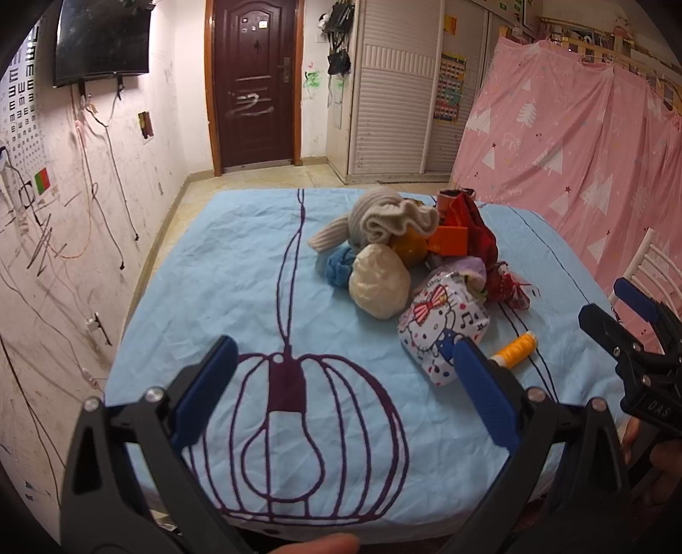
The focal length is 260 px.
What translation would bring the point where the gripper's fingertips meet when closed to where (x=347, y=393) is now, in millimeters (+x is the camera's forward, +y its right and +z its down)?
(26, 2, 46)

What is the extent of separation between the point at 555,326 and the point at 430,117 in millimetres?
2341

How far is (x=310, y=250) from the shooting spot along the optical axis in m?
0.267

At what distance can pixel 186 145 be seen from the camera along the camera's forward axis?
199.6 centimetres

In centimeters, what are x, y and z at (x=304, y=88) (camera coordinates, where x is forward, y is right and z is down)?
(202.8, -38.0, -170.7)

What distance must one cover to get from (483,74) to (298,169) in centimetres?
217.4

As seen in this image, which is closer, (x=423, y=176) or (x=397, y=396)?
(x=397, y=396)

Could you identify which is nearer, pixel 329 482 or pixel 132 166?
pixel 329 482

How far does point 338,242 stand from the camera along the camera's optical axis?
24.7 cm

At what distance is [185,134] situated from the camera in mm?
1917

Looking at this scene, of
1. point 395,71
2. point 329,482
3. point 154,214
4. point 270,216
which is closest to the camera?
point 329,482

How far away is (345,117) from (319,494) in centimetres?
224.9

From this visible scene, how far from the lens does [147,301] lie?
193 mm

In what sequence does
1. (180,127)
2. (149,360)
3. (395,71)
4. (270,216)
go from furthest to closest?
(180,127) > (395,71) > (270,216) > (149,360)

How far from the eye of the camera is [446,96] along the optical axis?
1.897 meters

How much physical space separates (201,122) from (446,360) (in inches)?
105.57

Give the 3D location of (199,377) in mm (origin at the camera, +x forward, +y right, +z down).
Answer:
(75, -50, 37)

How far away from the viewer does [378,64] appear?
1.555 m

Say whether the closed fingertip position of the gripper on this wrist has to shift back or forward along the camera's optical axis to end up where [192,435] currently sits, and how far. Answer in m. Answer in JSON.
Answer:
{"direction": "back", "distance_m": 0.070}

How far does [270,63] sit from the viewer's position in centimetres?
179.4

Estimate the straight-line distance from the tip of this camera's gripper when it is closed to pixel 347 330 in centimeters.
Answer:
6.6

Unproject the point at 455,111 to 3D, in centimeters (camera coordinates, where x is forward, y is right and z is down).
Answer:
(202.6, 106.5, -151.9)

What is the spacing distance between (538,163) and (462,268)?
5.073ft

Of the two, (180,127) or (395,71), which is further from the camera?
(180,127)

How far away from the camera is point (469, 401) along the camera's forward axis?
0.151m

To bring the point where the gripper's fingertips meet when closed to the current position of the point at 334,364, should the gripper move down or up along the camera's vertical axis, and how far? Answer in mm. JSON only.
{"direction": "down", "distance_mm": 31}

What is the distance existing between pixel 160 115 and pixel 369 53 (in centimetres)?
164.8
